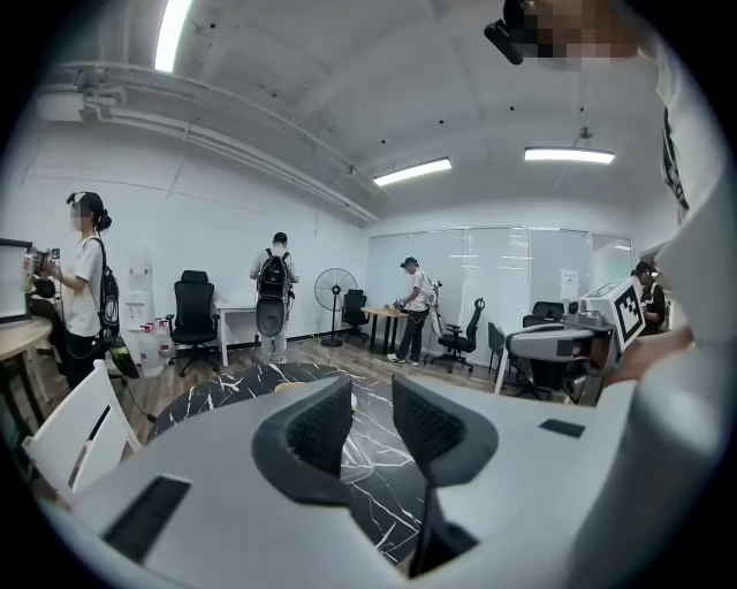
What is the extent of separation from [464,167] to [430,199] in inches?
36.58

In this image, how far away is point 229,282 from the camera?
2.066 m

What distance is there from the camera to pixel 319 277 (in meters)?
3.078

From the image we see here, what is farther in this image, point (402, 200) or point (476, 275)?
point (402, 200)

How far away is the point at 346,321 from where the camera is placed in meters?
3.469

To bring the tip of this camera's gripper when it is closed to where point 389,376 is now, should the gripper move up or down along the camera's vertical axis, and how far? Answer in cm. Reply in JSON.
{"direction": "down", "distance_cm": 101.2}

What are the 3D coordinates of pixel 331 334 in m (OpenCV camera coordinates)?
(-0.825, 0.881, 3.658)

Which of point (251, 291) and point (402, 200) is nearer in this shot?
point (251, 291)

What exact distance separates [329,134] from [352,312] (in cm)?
343.5

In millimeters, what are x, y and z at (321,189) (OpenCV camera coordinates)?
(-796, -1766, 2611)

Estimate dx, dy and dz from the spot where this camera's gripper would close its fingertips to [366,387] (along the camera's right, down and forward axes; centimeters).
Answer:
(-1.7, 32.1, 53.3)

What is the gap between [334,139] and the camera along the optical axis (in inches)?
98.45

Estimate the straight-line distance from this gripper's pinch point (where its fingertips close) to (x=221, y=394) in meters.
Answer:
0.651

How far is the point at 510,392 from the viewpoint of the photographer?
62.57 inches

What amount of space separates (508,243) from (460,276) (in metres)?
1.008

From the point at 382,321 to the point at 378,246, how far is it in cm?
168.4

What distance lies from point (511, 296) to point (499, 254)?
0.714 m

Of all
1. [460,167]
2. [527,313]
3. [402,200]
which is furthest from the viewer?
[402,200]

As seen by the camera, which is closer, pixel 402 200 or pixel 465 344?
pixel 465 344

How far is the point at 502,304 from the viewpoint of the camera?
2404mm

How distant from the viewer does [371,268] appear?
155.39 inches

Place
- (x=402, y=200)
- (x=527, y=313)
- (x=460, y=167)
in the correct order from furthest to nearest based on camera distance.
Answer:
1. (x=402, y=200)
2. (x=460, y=167)
3. (x=527, y=313)

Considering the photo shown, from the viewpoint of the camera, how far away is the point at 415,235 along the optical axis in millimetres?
3356

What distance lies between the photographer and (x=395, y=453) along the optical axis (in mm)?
334

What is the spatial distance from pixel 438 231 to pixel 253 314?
3544mm

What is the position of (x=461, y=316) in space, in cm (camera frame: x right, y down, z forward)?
(159.9, 40.5, 279.3)

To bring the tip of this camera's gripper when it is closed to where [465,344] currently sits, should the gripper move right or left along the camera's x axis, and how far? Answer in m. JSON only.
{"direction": "right", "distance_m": 1.402}
